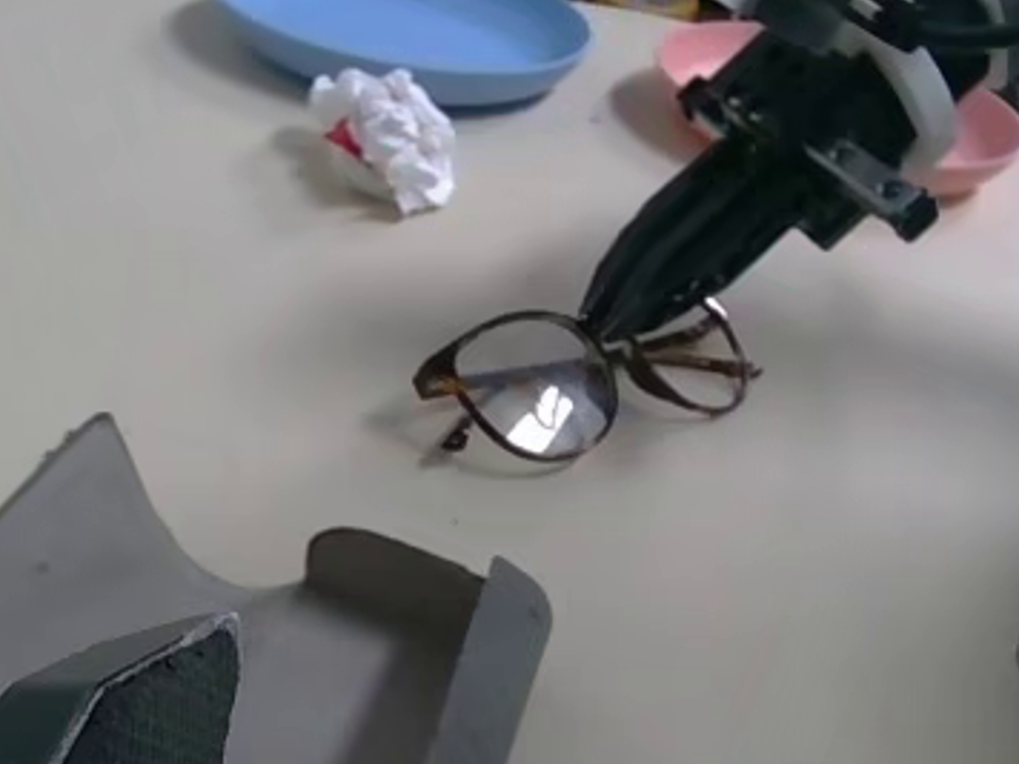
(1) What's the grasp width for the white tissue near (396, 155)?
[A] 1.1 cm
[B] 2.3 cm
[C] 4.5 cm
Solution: C
